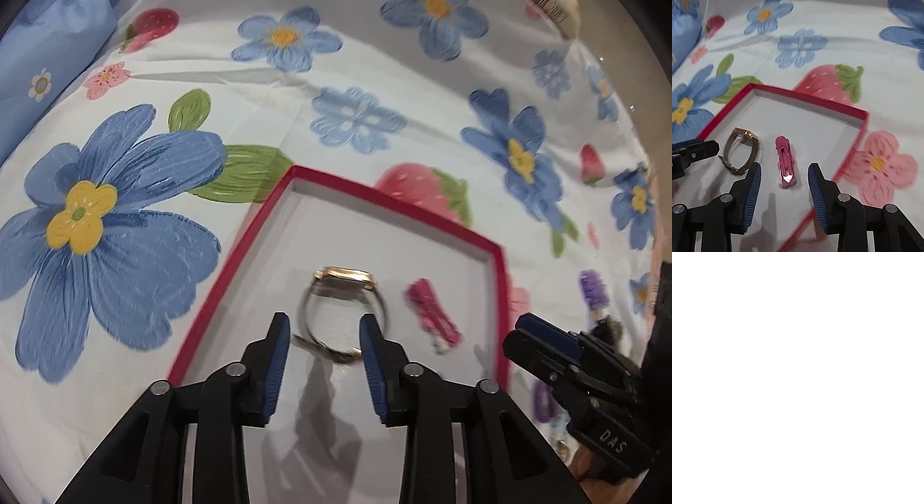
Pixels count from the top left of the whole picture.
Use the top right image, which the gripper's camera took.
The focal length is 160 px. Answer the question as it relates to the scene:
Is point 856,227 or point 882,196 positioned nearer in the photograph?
point 856,227

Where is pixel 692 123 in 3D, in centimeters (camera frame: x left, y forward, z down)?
(21.0, 28.0, -0.5)

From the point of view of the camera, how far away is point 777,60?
31.7 centimetres

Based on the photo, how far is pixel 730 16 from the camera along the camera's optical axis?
41.2cm

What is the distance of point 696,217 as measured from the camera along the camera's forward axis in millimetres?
60

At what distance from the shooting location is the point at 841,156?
170 mm

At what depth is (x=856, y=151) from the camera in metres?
0.169

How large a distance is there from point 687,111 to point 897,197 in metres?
0.409

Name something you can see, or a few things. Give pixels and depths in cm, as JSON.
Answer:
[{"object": "gold watch", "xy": [742, 152], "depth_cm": 21.6}, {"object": "pink hair clip", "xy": [786, 160], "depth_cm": 17.8}]

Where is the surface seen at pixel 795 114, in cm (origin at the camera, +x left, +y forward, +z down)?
(0.3, 22.7, -1.6)

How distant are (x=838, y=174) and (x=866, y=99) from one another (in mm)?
107

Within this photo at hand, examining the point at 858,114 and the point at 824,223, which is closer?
the point at 824,223

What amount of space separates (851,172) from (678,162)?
16.2 centimetres

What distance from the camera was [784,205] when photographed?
156mm

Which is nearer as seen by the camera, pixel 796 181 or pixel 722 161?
pixel 796 181

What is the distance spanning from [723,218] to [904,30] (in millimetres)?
374

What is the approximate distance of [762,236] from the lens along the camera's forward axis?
0.138 m

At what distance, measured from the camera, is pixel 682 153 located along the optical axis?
12.8 centimetres
